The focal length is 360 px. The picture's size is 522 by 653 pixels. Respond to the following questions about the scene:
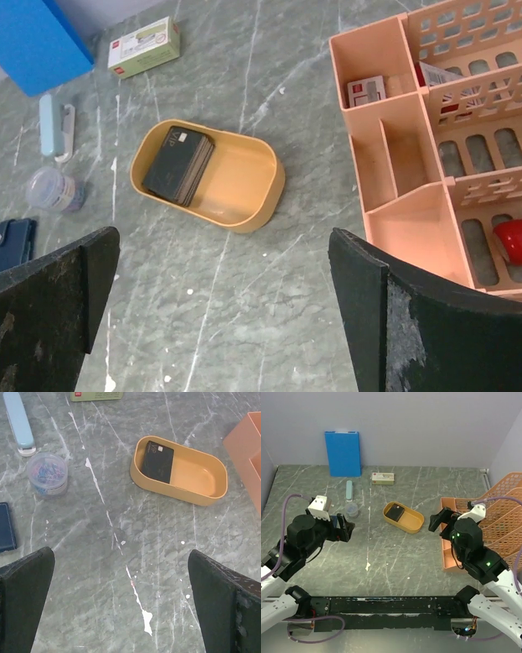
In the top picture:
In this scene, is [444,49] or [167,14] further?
[167,14]

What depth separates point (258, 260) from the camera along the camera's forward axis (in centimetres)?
39.7

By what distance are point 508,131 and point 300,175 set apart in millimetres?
199

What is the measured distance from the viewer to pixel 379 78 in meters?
0.393

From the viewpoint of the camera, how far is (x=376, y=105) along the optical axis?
0.313 metres

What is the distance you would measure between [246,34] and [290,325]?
0.385m

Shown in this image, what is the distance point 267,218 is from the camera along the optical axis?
0.394 metres

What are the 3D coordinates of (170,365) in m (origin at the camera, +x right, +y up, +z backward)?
(-0.100, -0.186, -0.394)

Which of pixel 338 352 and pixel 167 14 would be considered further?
pixel 167 14

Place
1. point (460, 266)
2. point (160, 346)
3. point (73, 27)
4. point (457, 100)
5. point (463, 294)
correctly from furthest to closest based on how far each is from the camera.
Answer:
1. point (73, 27)
2. point (160, 346)
3. point (457, 100)
4. point (460, 266)
5. point (463, 294)

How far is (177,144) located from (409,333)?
396 millimetres

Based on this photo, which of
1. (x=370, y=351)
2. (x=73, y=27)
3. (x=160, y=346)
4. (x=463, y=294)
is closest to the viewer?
(x=463, y=294)

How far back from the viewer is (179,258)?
0.431 meters

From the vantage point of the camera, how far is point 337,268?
141 millimetres

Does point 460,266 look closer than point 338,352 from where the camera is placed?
Yes

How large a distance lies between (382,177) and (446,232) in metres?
0.078

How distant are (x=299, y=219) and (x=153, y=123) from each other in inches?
10.43

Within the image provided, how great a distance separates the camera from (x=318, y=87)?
1.441ft

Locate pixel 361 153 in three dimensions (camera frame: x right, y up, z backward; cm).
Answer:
(9.8, 4.2, -36.5)

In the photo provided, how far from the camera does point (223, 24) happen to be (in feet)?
1.736

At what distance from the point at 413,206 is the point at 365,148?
0.081 metres

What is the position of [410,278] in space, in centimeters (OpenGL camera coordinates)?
(3.7, -2.0, -9.3)

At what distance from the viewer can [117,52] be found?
0.541m
